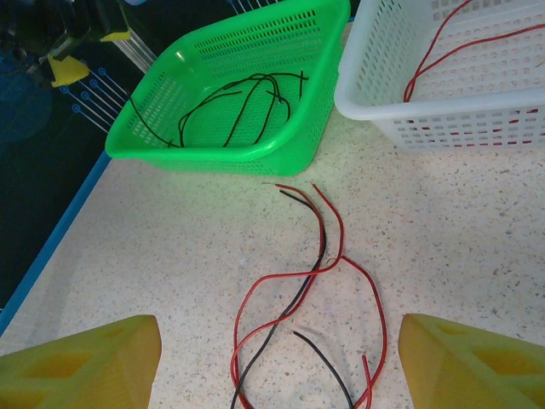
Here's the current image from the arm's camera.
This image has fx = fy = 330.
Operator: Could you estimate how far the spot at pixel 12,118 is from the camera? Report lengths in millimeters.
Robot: 637
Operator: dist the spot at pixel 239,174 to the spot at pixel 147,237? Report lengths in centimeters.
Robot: 18.2
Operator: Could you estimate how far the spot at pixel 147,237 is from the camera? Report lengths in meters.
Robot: 0.514
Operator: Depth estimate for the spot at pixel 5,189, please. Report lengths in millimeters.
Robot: 638
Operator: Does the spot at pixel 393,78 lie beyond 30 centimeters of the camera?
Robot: Yes.
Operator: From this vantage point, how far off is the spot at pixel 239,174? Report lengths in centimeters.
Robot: 46.0
